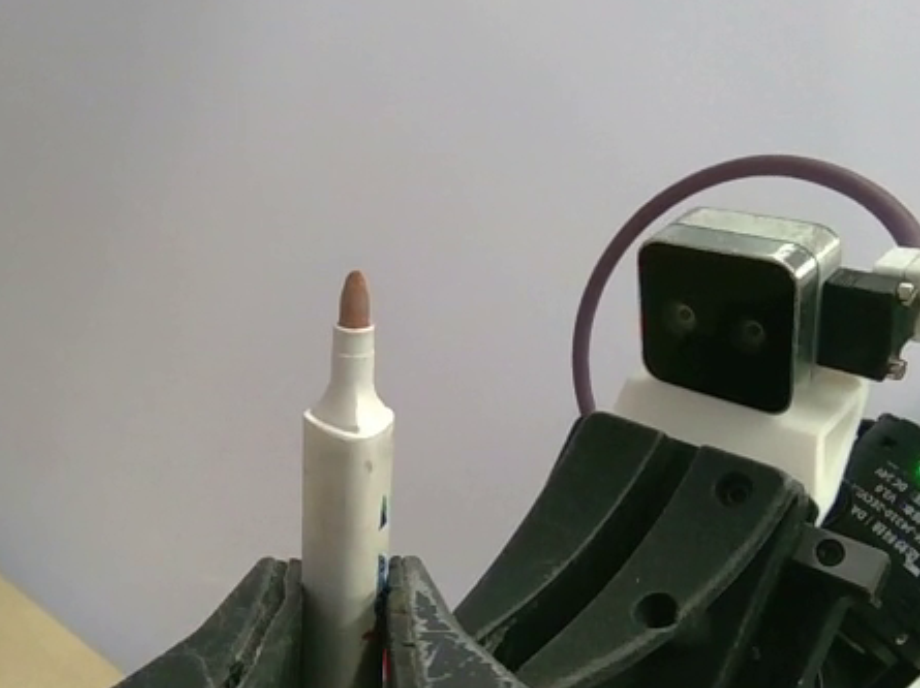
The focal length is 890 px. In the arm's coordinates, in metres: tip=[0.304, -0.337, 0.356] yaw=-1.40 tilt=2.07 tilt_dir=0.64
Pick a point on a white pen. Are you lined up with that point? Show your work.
White pen: at (350, 449)
Where the gripper would land if lowered vertically: below the image
Error right in the image ≈ -0.015 m
Error up in the image ≈ -0.026 m (measured parallel to the ground, though from here the point appears above the landing spot)
Image right, in the arm's axes = (cos(yaw), sin(yaw)) = (cos(-1.40), sin(-1.40)) = (0.170, -0.985)
Image up, in the arm's axes = (-sin(yaw), cos(yaw)) = (0.985, 0.170)
Move = error right × image right + error up × image up = -0.015 × (0.170, -0.985) + (-0.026) × (0.985, 0.170) = (-0.028, 0.010) m
Target = tip + move = (0.304, -0.337) + (-0.028, 0.010) = (0.276, -0.327) m
Distance to move = √((-0.028)² + 0.010²) = 0.030 m
Lined up (within 0.02 m)? 0.030 ≥ 0.02, so no
